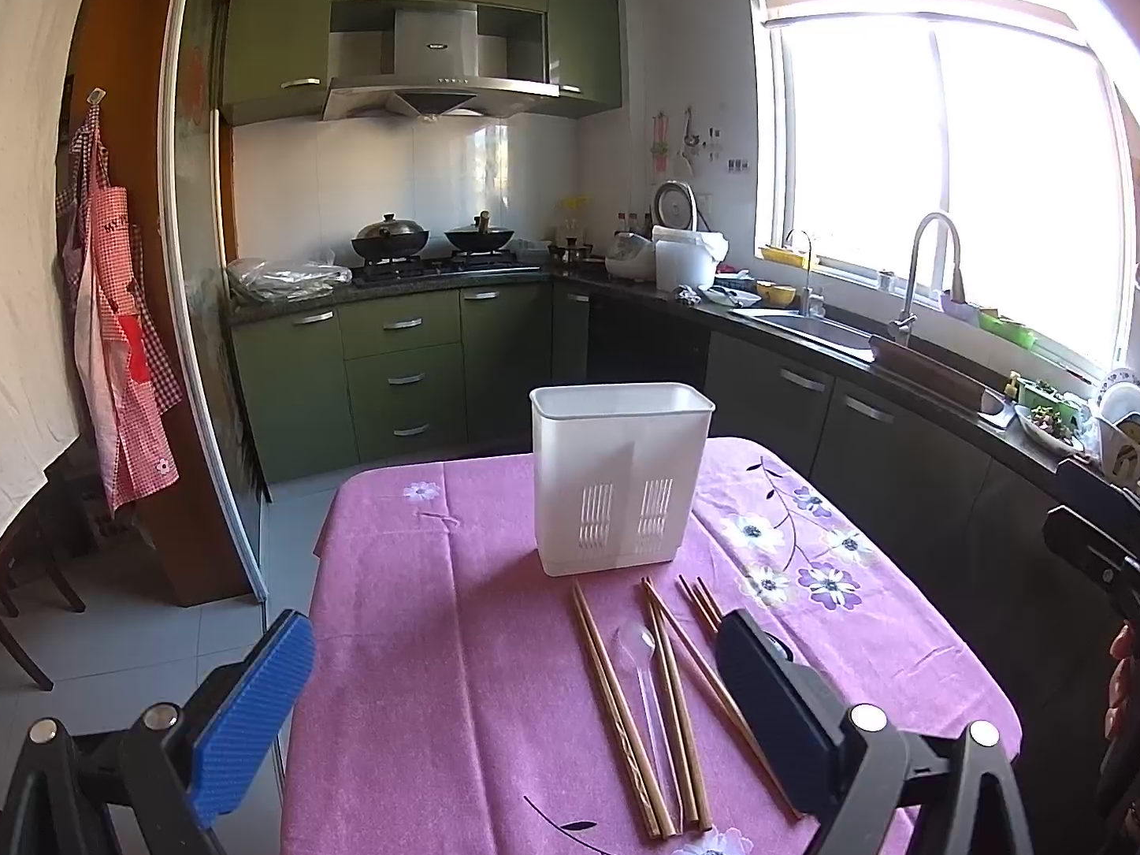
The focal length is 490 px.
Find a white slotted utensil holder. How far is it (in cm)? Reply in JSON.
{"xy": [620, 481], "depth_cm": 38.1}
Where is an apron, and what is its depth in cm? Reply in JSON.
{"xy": [121, 343], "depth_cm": 80.5}
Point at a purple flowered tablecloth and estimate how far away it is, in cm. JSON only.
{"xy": [456, 712], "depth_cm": 30.8}
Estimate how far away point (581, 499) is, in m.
0.386
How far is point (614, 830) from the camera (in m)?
0.228
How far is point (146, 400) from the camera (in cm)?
89.8
